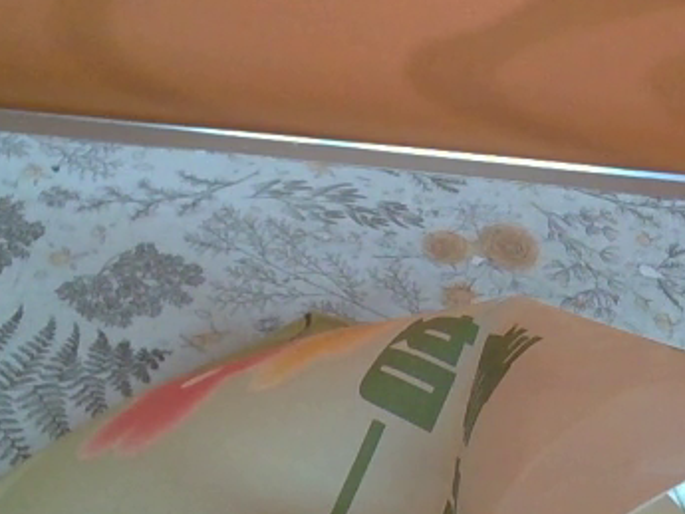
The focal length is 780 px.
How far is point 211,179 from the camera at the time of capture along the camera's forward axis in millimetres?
501

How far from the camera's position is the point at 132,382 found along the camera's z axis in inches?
15.87

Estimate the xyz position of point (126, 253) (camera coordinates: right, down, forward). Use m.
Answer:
(-0.121, -0.002, 0.459)

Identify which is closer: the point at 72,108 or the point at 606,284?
the point at 606,284

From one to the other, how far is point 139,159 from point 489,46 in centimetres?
23.3

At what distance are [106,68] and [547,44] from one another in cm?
28.5

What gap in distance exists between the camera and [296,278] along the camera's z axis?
1.490 ft

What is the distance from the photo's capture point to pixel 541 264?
1.556 ft

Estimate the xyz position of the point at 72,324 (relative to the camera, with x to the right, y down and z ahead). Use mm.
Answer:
(-139, 36, 424)

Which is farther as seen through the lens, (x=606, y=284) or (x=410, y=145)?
(x=410, y=145)

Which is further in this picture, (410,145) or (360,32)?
(410,145)

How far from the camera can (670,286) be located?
46.9 centimetres

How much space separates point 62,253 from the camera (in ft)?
1.495

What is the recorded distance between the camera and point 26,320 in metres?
0.424

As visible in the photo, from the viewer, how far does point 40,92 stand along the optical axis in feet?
1.791

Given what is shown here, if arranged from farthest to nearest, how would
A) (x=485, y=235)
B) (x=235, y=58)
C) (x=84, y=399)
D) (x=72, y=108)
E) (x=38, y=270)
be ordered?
(x=72, y=108)
(x=235, y=58)
(x=485, y=235)
(x=38, y=270)
(x=84, y=399)

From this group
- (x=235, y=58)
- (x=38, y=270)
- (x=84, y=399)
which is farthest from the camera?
(x=235, y=58)

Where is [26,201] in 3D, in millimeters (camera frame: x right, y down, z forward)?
(-181, -31, 478)

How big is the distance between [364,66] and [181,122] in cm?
13.3

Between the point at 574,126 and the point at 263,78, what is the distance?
21.8 cm

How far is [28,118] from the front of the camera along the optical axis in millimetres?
532

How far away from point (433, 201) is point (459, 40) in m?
0.104

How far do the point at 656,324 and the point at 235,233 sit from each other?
0.849 feet
